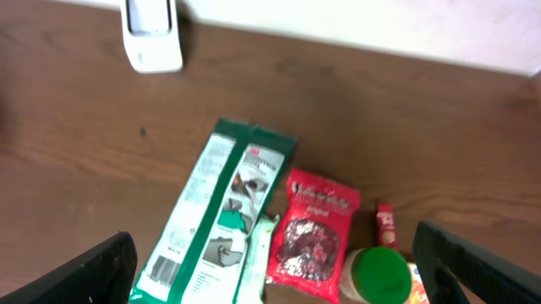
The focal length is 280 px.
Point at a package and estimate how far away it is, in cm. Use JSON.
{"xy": [190, 274], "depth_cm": 34.6}
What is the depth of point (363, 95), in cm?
52.9
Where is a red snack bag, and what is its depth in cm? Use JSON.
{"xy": [308, 245], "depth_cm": 37.4}
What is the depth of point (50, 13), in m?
0.538
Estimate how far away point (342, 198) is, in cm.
40.7
